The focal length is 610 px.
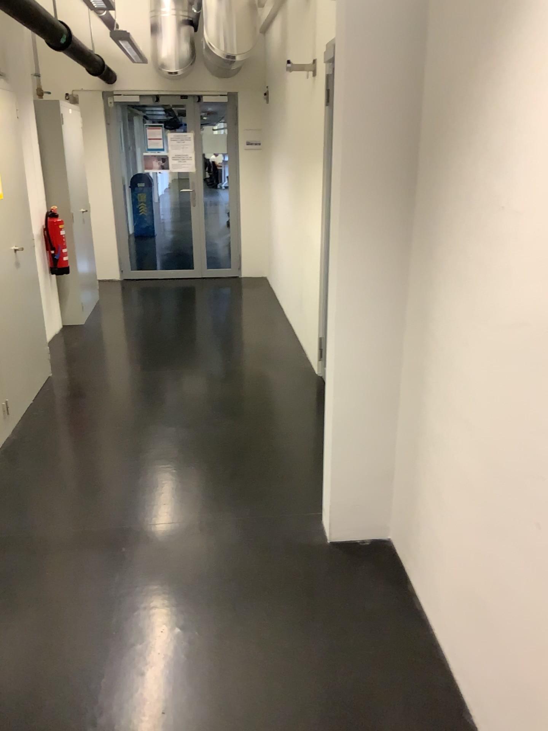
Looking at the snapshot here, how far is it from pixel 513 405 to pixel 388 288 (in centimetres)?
82

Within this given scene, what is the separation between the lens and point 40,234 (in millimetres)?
3949

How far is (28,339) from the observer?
150 inches

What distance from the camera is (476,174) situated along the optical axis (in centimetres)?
159

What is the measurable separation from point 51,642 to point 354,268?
1.62m

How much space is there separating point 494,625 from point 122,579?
1.35 m

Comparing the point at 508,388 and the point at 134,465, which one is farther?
the point at 134,465

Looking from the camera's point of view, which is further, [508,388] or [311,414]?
[311,414]

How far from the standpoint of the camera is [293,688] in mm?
1855

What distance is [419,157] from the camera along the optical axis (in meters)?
2.03

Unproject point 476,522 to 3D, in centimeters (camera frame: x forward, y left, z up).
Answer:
(168, -56, -46)

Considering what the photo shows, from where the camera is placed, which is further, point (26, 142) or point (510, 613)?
point (26, 142)

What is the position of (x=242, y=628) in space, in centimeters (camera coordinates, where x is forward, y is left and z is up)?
(207, 10, -92)

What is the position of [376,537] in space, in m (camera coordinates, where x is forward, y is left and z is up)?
(2.51, -0.43, -0.74)

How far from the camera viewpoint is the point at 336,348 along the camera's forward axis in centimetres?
224

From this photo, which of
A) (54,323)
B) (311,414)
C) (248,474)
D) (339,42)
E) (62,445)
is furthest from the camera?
(54,323)

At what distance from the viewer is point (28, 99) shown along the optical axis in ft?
12.8

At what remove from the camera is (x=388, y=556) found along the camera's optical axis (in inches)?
95.4

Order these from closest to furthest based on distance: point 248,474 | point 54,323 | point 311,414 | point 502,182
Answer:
point 502,182 → point 248,474 → point 311,414 → point 54,323

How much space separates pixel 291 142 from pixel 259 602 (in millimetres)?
3777

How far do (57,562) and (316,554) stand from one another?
40.2 inches

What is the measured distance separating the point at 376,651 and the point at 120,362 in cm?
310

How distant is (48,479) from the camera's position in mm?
2949
